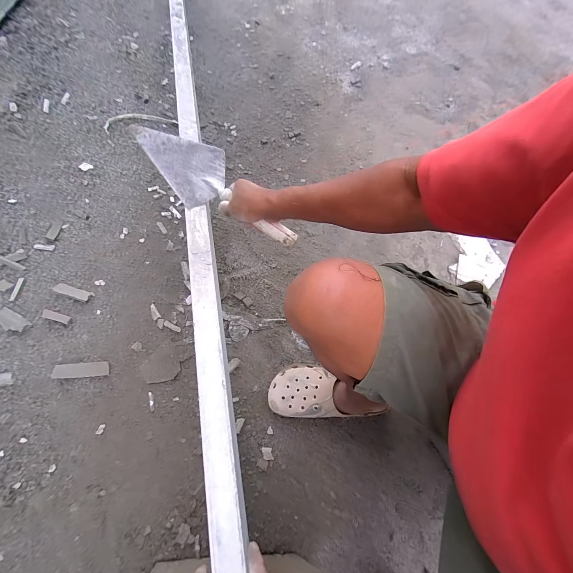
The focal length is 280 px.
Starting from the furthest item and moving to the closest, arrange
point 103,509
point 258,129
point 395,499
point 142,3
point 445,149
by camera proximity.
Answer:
point 142,3
point 258,129
point 395,499
point 103,509
point 445,149

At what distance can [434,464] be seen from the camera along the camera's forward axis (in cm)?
63.1

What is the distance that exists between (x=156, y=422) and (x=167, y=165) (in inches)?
21.38

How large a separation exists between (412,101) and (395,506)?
128.7cm

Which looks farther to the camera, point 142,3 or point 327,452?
point 142,3

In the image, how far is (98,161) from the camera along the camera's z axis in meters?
0.89

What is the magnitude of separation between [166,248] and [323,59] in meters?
1.03

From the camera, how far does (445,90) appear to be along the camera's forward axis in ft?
3.48

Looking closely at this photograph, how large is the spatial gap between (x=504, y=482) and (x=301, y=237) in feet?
2.24

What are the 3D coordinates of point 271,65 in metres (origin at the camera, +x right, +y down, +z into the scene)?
(-0.062, -0.891, 1.110)

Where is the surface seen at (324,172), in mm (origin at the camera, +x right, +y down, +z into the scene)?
(127, -378, 916)

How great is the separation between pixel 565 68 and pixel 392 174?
1684 mm

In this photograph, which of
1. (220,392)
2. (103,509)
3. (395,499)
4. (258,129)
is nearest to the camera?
(220,392)

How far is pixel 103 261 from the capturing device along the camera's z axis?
0.74 metres

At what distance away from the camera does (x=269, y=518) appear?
0.57 m

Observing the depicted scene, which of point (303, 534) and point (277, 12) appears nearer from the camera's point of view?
point (303, 534)

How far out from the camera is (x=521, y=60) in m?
1.19

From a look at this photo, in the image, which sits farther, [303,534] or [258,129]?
[258,129]

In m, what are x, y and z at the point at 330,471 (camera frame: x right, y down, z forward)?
(0.099, 0.418, 0.620)

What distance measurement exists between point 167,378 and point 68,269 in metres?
0.40

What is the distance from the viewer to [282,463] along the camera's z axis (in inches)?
23.95

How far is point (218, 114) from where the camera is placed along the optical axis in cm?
101.7

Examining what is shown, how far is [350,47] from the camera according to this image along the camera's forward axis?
1.17 metres
